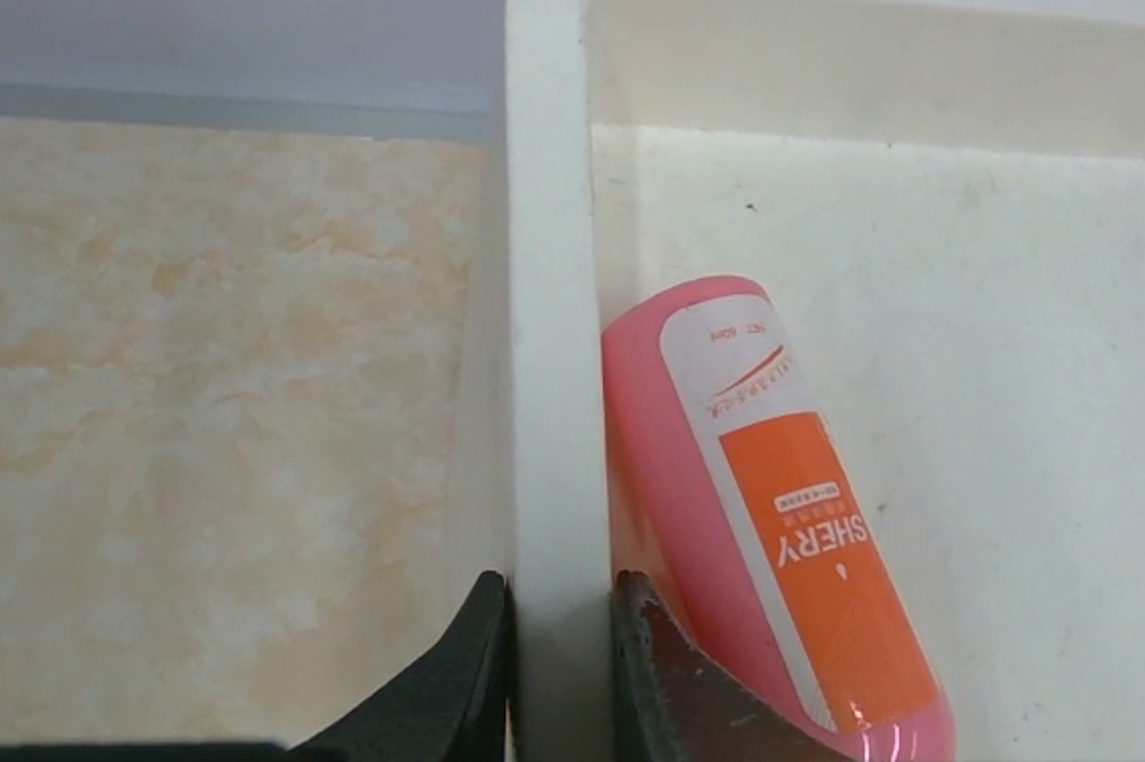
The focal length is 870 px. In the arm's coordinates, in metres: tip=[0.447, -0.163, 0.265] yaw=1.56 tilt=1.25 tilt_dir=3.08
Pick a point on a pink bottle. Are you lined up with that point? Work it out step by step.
Pink bottle: at (789, 599)
Where the gripper would land, going straight down: (568, 593)
Error right in the image ≈ 0.027 m
Error up in the image ≈ -0.007 m
Image right, in the arm's axes = (cos(yaw), sin(yaw)) = (cos(1.56), sin(1.56)) = (0.011, 1.000)
Image up, in the arm's axes = (-sin(yaw), cos(yaw)) = (-1.000, 0.011)
Move = error right × image right + error up × image up = 0.027 × (0.011, 1.000) + (-0.007) × (-1.000, 0.011) = (0.007, 0.027) m
Target = tip + move = (0.447, -0.163) + (0.007, 0.027) = (0.454, -0.136) m
Length of the move = √(0.007² + 0.027²) = 0.028 m
Lined up (within 0.02 m)? 0.028 ≥ 0.02, so no
